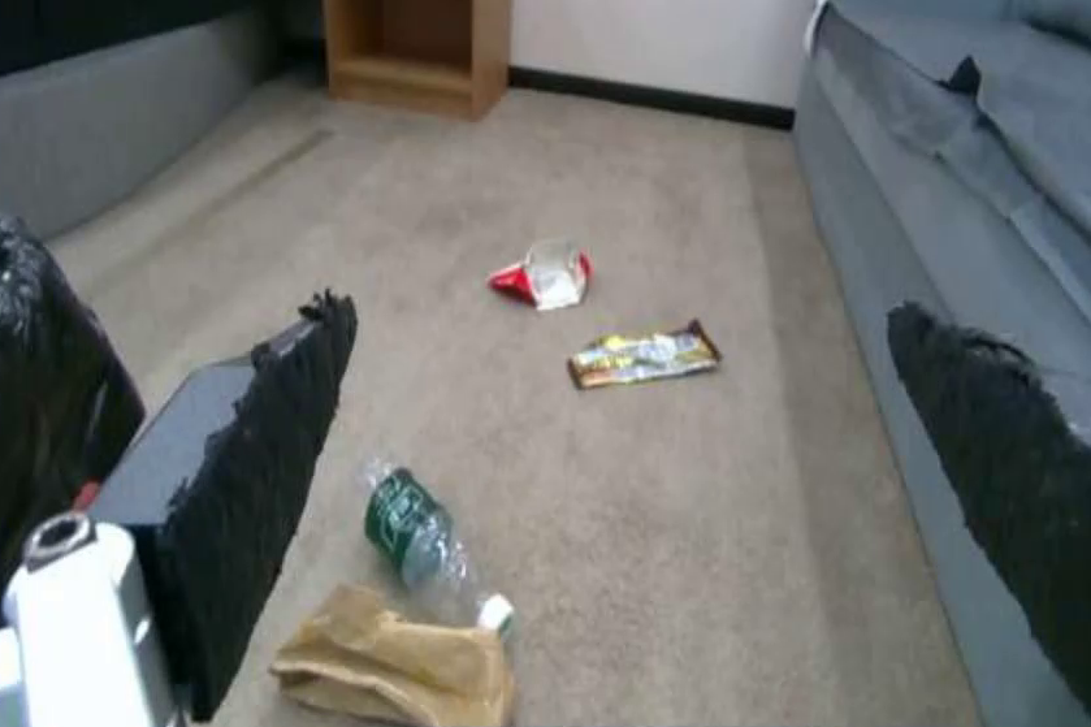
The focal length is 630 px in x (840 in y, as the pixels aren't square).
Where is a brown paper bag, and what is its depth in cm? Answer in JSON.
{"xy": [362, 662], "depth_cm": 48.0}
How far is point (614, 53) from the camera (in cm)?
180.1
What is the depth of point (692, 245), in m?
1.165
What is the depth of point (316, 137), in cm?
142.6
